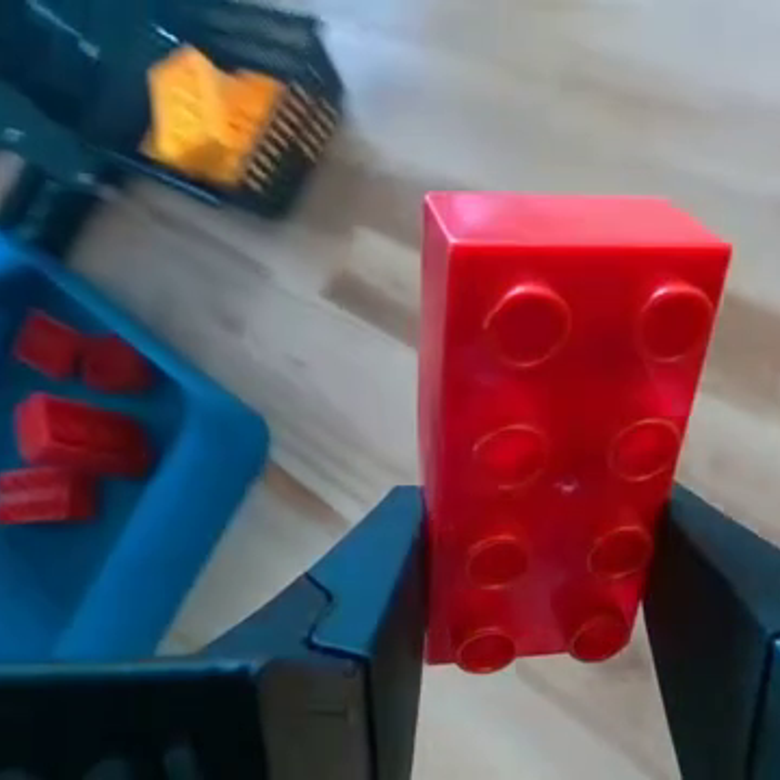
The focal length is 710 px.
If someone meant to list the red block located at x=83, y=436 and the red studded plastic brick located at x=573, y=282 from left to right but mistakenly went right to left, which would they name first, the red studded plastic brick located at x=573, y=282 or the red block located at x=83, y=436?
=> the red studded plastic brick
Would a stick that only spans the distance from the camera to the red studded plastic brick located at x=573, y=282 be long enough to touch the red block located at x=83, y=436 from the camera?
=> no
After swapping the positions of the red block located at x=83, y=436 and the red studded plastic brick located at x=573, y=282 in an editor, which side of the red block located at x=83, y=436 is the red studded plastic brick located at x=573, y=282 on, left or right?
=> left
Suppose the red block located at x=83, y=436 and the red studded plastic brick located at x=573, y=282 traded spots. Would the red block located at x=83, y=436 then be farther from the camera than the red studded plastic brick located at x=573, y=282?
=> no
